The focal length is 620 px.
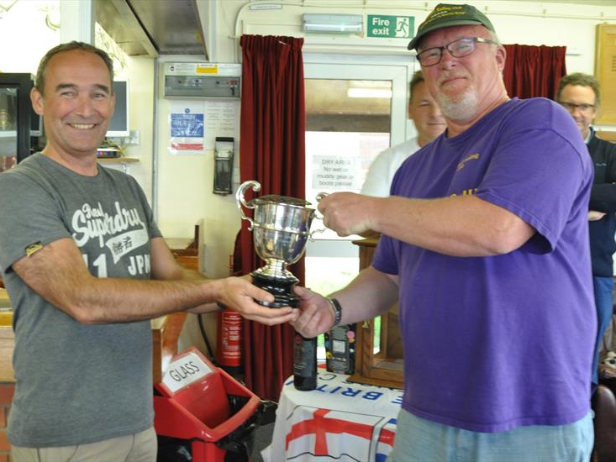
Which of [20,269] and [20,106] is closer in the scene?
[20,269]

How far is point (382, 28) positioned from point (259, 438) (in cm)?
307

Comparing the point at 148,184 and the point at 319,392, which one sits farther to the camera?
the point at 148,184

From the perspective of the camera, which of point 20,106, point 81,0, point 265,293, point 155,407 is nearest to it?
point 265,293

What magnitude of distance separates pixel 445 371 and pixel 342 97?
371 centimetres

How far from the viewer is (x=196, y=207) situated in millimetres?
4753

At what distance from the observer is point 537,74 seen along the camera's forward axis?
470 centimetres

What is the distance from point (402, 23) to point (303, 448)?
352 centimetres

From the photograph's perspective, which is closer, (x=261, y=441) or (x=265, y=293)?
(x=265, y=293)

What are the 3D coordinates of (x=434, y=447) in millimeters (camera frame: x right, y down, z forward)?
(279, 476, 1369)

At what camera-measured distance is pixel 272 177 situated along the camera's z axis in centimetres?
458

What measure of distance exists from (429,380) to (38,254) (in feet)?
2.98

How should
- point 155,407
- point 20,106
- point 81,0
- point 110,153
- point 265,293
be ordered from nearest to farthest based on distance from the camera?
point 265,293 < point 81,0 < point 155,407 < point 20,106 < point 110,153

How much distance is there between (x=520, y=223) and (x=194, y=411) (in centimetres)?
192

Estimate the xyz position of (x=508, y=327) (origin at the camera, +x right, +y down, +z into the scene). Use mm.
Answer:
(407, 196, 1270)

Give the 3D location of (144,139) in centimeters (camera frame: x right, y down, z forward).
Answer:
(-123, -69, 469)

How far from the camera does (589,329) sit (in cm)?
133

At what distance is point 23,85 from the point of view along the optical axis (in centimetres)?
352

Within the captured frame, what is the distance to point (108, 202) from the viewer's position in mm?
1583

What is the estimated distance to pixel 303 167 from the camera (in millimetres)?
4582

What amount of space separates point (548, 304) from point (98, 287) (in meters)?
0.96

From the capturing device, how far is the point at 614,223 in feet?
9.80

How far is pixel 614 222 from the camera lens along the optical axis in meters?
2.98
